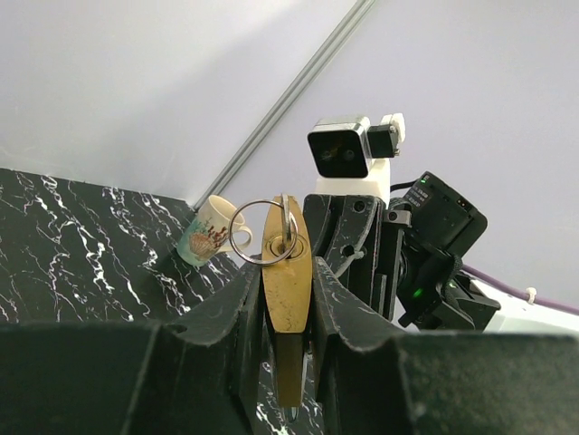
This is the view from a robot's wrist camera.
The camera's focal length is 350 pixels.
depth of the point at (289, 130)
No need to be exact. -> approx. 95 cm
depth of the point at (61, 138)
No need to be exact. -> approx. 62 cm
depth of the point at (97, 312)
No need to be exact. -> approx. 49 cm
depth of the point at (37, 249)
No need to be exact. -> approx. 51 cm
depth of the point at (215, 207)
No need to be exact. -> approx. 76 cm
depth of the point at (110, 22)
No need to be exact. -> approx. 54 cm
